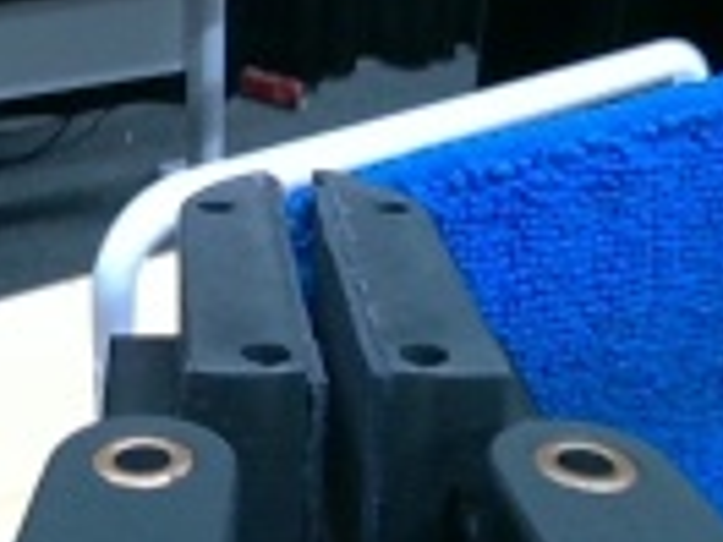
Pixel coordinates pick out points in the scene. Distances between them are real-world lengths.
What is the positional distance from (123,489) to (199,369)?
1.3 centimetres

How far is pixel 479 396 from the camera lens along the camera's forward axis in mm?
79

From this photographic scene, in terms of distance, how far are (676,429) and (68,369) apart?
0.365 metres

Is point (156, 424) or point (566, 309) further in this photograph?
point (566, 309)

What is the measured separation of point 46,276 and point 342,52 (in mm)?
1042

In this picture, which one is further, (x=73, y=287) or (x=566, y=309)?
(x=73, y=287)

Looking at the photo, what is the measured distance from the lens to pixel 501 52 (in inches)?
64.36

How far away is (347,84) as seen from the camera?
257.0 cm

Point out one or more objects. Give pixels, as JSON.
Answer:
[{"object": "white rack", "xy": [440, 123]}]

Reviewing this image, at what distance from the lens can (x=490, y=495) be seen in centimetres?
7.3

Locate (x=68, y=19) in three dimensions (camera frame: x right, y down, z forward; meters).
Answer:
(-0.447, -0.384, 1.756)

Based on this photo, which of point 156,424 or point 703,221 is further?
point 703,221

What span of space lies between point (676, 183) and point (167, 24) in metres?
1.789

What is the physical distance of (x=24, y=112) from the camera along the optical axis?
7.197 feet

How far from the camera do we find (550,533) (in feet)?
0.221

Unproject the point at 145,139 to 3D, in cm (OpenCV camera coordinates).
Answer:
(-41.2, -24.8, 220.8)

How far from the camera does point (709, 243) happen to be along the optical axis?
14.9 centimetres

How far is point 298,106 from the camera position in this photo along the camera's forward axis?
243.0cm
